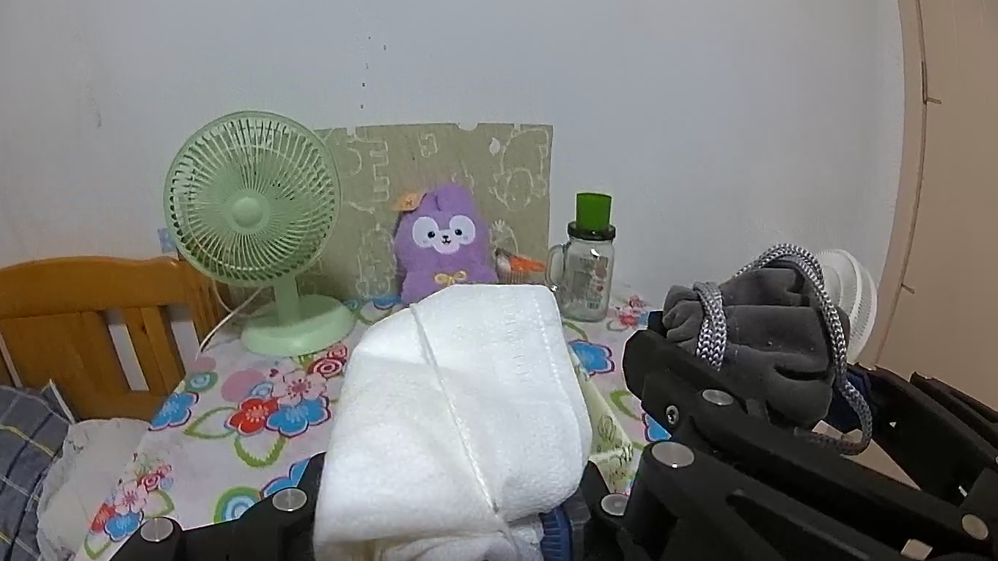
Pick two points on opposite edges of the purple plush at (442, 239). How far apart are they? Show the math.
Actual size ≈ 14.1 cm
Edge pixels: (395, 251), (487, 228)
Apparent size = √((487 - 395)² + (251 - 228)²) = 95 px
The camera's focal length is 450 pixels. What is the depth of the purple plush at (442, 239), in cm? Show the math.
Distance = focal length × actual size / apparent size = 450 × 14.1 / 95 = 66.8 cm
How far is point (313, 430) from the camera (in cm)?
44.4
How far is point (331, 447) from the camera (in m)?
0.075
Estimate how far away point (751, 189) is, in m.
0.751
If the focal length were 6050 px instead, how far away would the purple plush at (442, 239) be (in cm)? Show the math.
Distance = focal length × actual size / apparent size = 6050 × 14.1 / 95 = 897.9 cm
